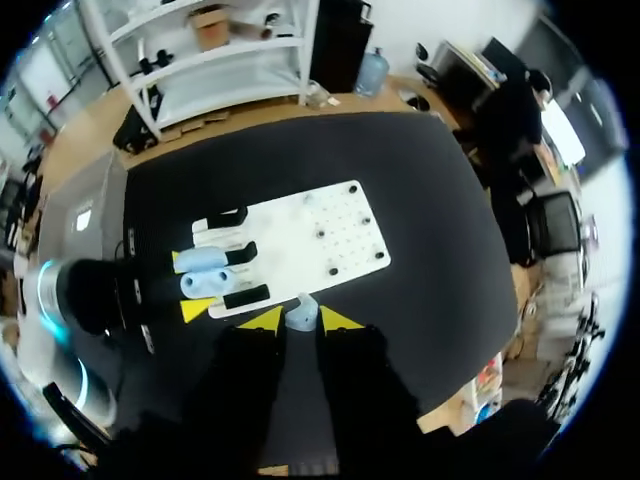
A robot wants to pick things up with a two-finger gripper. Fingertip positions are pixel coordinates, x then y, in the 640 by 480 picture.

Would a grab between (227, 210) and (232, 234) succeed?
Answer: Yes

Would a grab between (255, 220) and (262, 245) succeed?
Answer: No

